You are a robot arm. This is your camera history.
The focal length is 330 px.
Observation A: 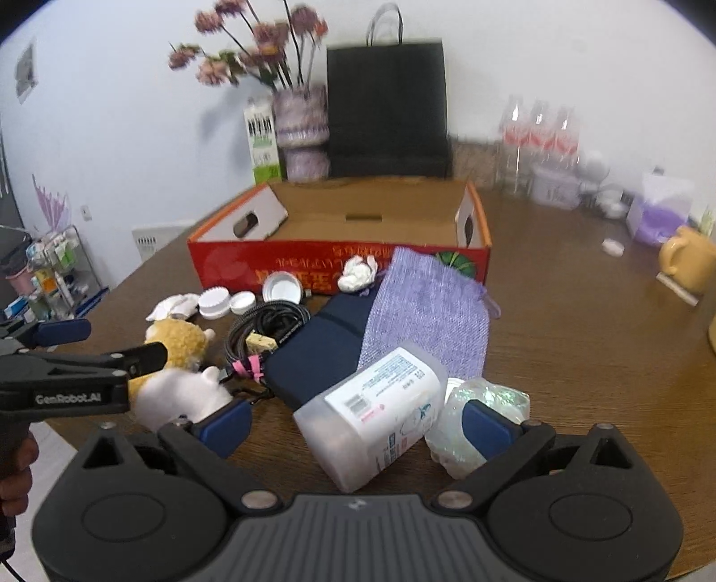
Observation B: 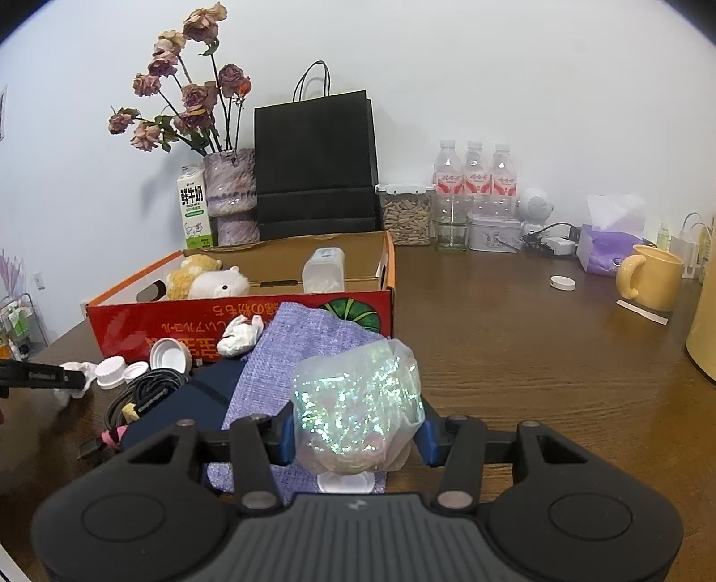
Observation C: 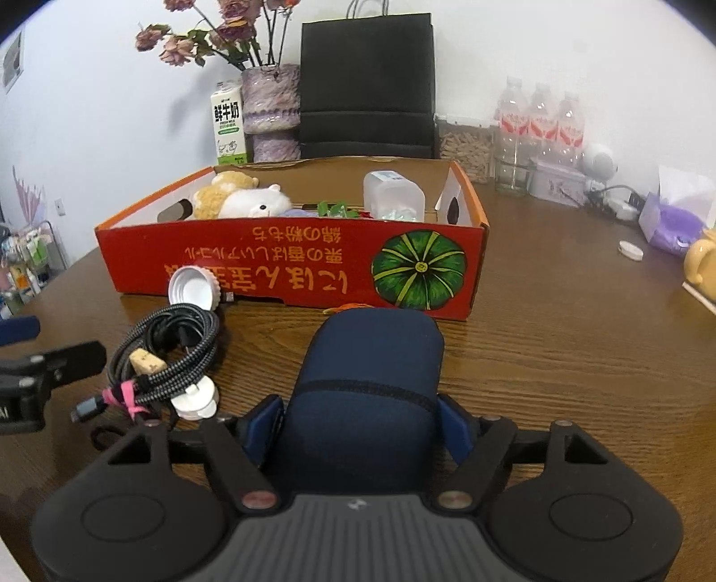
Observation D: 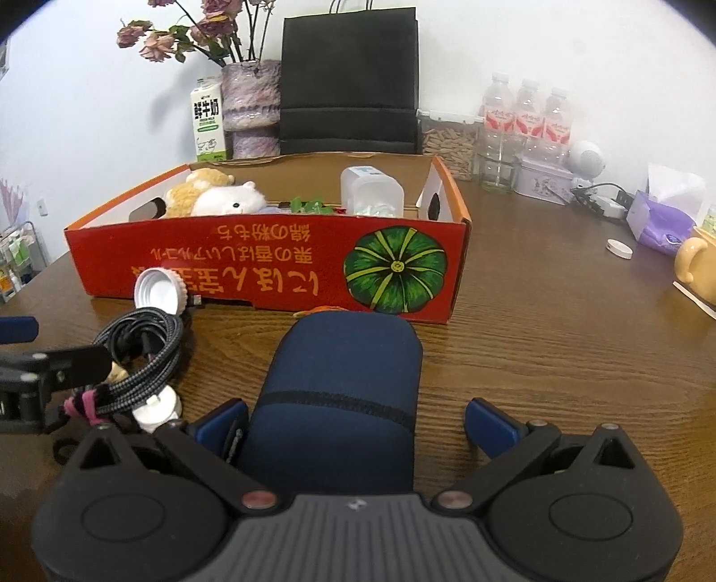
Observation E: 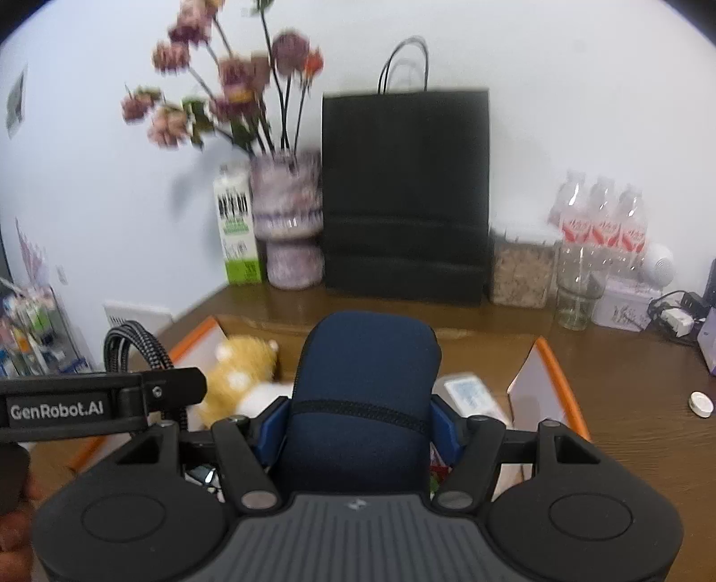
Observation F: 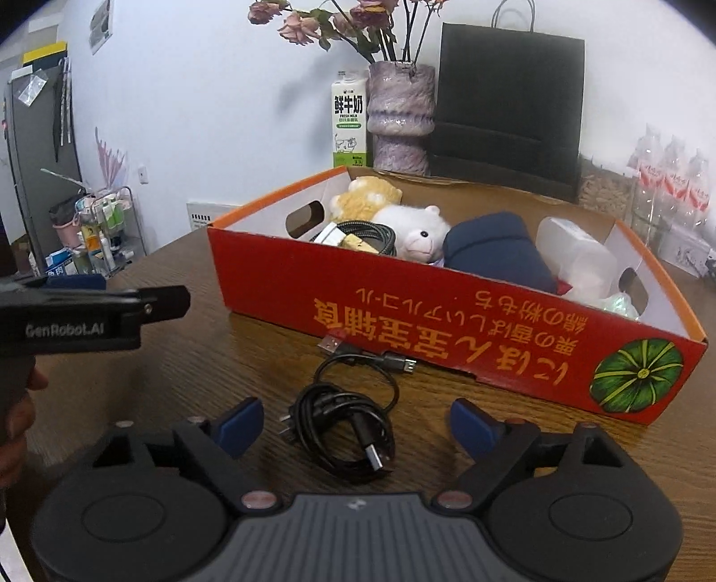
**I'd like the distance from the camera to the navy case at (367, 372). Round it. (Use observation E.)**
0.14 m

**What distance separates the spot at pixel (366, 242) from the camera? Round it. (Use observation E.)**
0.51 m

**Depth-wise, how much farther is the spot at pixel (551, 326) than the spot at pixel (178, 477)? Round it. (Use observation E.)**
0.37 m

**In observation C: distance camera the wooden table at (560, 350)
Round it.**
0.20 m

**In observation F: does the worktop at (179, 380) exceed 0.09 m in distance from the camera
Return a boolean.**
true

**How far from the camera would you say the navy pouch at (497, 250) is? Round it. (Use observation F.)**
0.21 m

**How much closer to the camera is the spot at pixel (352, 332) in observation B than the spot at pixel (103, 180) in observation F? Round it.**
1.22 m

